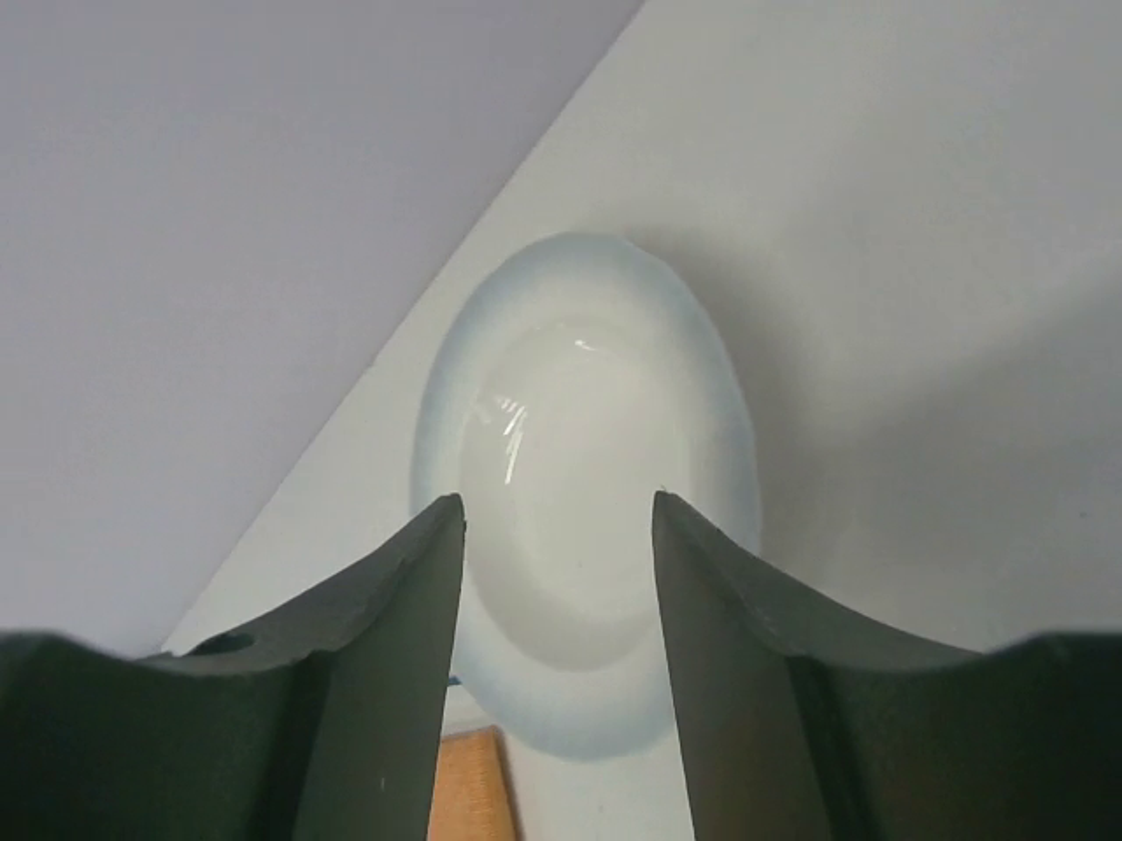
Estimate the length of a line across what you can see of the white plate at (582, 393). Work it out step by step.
True size ~ 20.4 cm
Edges: (526, 247), (651, 740)
Size in pixels = sqrt((651 - 526)**2 + (740 - 247)**2) = 509 px
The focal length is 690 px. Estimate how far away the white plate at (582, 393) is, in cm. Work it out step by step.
Depth = focal length * true size / size in pixels = 690 * 20.4 / 509 = 27.7 cm
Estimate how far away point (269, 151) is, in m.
0.319
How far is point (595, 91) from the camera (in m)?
0.330
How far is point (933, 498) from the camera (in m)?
0.203
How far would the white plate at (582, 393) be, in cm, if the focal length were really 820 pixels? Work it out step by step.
Depth = focal length * true size / size in pixels = 820 * 20.4 / 509 = 32.9 cm
